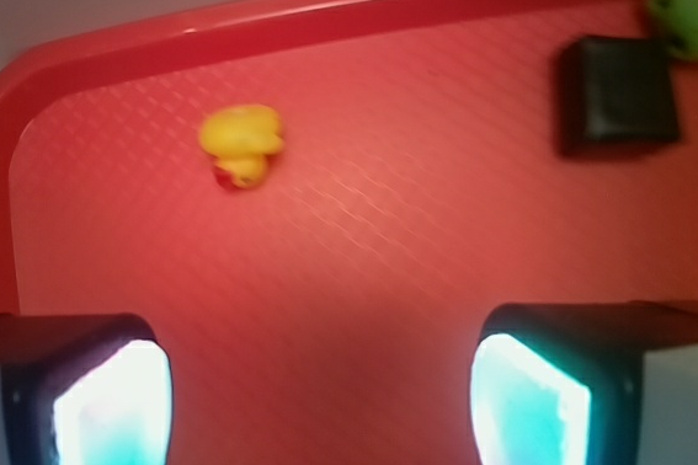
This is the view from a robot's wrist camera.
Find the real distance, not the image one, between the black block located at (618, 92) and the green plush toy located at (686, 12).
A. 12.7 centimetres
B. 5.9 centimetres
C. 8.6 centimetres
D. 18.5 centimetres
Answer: B
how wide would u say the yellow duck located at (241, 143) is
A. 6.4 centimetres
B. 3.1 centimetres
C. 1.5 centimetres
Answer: B
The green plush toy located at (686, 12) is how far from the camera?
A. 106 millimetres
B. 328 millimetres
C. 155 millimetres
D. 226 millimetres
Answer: C
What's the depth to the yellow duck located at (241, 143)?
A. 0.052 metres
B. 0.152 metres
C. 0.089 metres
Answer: B
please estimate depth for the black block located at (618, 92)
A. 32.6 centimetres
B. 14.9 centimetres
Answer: B
